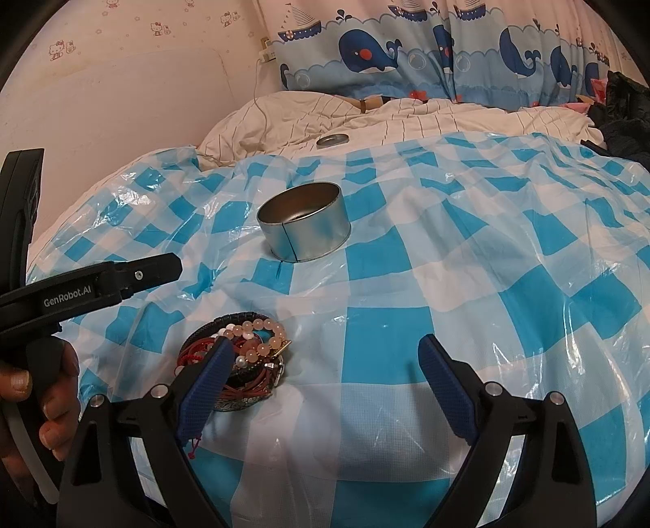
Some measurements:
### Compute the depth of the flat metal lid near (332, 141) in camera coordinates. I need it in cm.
Around 69.1 cm.

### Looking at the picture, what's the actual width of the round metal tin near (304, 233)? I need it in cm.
Around 9.1 cm.

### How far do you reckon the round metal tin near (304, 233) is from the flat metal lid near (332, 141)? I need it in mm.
Around 575 mm.

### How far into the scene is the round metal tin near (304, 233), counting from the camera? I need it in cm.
Around 24.7 cm.

